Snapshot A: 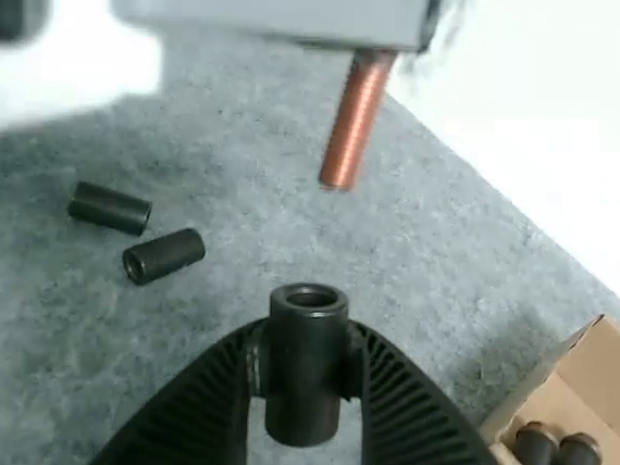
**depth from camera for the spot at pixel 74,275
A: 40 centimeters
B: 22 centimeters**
B

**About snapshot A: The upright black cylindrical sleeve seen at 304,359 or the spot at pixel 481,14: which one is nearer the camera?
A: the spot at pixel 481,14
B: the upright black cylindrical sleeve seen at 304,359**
B

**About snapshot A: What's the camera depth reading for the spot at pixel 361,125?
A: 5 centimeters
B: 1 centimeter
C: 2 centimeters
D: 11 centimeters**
D

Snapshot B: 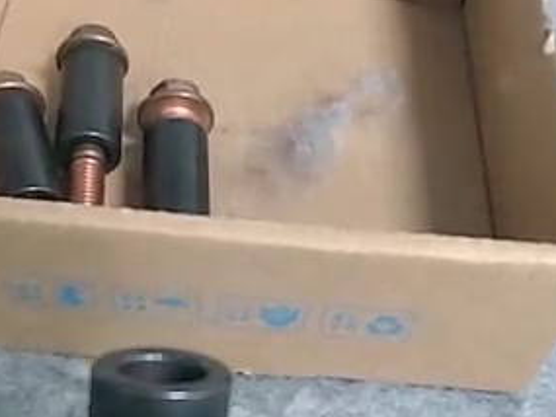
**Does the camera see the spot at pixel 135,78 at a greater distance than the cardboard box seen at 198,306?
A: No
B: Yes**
B

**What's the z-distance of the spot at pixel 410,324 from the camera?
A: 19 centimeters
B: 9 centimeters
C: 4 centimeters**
A

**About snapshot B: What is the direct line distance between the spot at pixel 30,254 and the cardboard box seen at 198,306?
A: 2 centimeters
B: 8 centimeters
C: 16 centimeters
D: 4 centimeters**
D

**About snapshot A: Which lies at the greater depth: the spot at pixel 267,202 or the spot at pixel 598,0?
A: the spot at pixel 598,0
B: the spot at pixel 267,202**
A

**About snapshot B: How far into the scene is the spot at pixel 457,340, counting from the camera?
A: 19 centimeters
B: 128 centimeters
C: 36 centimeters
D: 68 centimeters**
A

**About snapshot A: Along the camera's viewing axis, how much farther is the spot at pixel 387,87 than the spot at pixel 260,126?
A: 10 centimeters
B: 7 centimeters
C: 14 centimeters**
C

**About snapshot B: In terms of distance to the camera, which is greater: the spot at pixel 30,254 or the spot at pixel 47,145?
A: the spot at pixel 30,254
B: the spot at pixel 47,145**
B

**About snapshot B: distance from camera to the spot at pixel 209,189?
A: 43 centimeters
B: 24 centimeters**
B

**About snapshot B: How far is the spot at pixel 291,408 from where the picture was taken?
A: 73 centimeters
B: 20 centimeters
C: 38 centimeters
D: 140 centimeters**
B

